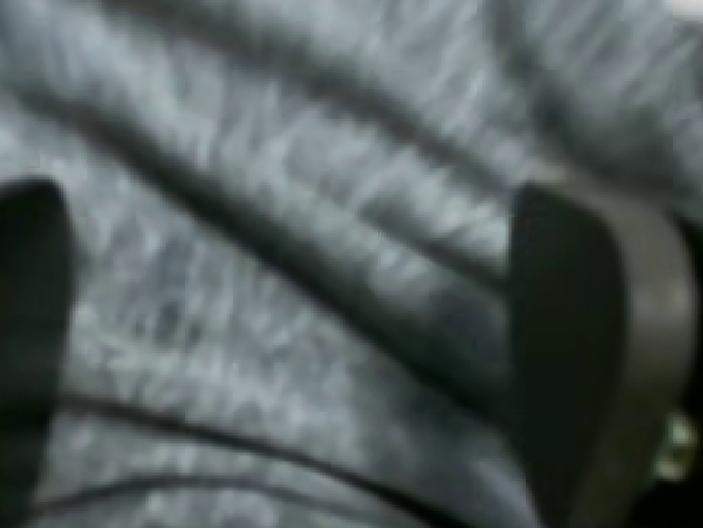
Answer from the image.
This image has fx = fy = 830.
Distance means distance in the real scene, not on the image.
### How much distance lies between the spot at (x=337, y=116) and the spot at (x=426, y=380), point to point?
About 2.3 inches.

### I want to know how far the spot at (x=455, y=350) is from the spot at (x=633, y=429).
Estimated: 3.5 inches.

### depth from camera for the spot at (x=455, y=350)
6.7 inches or so.

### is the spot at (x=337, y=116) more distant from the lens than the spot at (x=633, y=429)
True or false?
True.

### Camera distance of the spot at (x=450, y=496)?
That's 6.5 inches.

